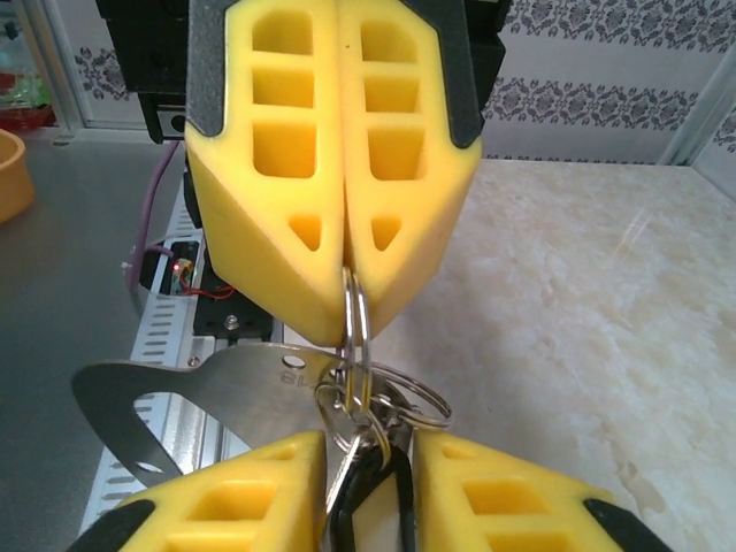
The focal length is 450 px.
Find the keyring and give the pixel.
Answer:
(357, 345)

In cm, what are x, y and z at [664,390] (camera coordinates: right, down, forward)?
(28.1, 10.4, 42.5)

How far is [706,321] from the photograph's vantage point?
1.648ft

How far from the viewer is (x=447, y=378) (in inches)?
16.08

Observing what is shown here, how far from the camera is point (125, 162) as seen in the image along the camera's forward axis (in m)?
0.595

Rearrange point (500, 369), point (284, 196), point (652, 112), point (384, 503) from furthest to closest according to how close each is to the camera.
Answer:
1. point (652, 112)
2. point (500, 369)
3. point (384, 503)
4. point (284, 196)

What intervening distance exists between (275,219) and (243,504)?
4.6 centimetres

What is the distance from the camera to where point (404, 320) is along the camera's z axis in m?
0.453

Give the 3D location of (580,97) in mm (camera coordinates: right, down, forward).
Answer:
(352, -305, 745)

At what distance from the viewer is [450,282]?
1.641 feet

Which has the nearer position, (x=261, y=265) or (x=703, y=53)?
(x=261, y=265)

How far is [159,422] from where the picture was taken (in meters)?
0.348

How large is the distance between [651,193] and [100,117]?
33.21 inches

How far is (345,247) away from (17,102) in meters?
0.765

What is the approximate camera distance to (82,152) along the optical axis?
60.1cm

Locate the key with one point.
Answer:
(368, 523)

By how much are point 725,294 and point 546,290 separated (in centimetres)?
23.2

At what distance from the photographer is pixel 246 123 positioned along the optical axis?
0.241ft

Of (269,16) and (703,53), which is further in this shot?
(703,53)
